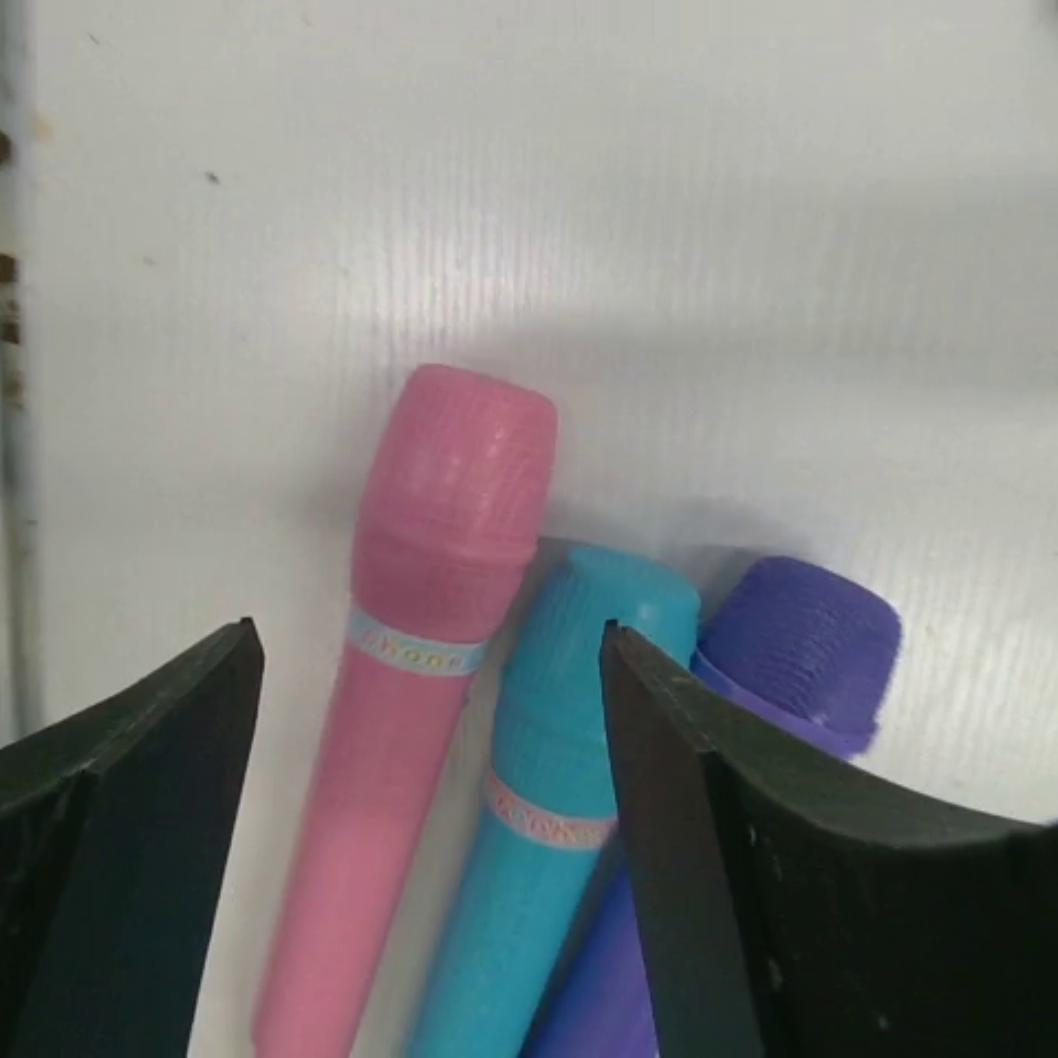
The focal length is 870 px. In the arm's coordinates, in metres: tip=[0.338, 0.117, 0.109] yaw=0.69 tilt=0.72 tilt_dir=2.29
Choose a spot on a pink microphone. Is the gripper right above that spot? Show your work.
Pink microphone: at (457, 483)
Going straight down, the gripper lands at: (445, 584)
Offset right in the image ~ 0.003 m
Offset up in the image ~ 0.024 m
Image right, in the arm's axes = (cos(yaw), sin(yaw)) = (cos(0.69), sin(0.69)) = (0.771, 0.637)
Image up, in the arm's axes = (-sin(yaw), cos(yaw)) = (-0.637, 0.771)
Move = offset right * image right + offset up * image up = 0.003 * (0.771, 0.637) + 0.024 * (-0.637, 0.771) = (-0.013, 0.020) m
New position = tip + move = (0.338, 0.117) + (-0.013, 0.020) = (0.325, 0.137) m
Distance to move = sqrt((-0.013)**2 + 0.020**2) = 0.024 m
Lined up (within 0.02 m)? 0.024 >= 0.02, so no
